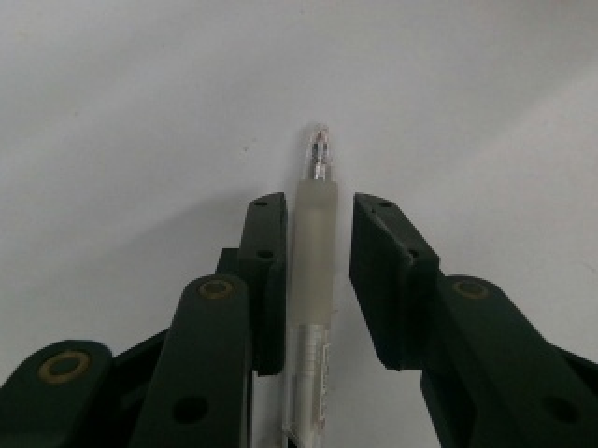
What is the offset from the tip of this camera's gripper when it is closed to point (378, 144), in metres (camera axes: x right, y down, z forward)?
(0.016, -0.026, 0.012)

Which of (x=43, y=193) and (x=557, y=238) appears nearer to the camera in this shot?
(x=43, y=193)

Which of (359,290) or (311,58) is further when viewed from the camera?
(311,58)

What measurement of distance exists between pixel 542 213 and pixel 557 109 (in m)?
0.03

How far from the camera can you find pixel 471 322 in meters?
0.06

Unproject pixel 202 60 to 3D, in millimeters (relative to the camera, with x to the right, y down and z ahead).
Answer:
(-28, -47, 117)

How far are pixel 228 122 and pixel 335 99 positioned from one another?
0.107ft

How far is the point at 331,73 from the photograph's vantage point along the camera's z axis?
122mm

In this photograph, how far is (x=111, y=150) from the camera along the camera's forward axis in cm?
11.3

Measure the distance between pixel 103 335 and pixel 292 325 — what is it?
0.180 ft

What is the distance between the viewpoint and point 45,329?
11.0 cm

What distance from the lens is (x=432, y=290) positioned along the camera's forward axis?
0.07m

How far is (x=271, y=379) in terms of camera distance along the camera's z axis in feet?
0.34

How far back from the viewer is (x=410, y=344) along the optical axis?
3.02 inches

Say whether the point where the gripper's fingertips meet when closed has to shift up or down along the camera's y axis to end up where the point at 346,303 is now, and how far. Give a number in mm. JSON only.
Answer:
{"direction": "down", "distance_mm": 22}

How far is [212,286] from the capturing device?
0.232 ft

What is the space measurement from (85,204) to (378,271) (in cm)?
8.2

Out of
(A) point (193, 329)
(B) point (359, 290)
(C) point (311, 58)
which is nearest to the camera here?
(A) point (193, 329)

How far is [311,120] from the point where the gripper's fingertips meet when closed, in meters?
0.04

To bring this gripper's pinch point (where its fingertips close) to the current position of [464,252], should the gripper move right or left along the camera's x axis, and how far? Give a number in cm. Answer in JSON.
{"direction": "right", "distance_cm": 4.4}

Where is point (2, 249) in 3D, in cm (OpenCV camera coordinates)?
(-8.1, 0.7, 10.9)

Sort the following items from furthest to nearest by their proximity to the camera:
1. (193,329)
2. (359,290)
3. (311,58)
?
(311,58), (359,290), (193,329)

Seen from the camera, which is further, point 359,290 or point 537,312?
point 537,312

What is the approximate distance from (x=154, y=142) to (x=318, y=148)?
0.155 feet

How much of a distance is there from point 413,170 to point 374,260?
0.161ft

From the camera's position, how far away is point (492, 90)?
0.422ft

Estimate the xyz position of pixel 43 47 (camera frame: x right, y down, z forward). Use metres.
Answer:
(-0.071, -0.049, 0.111)
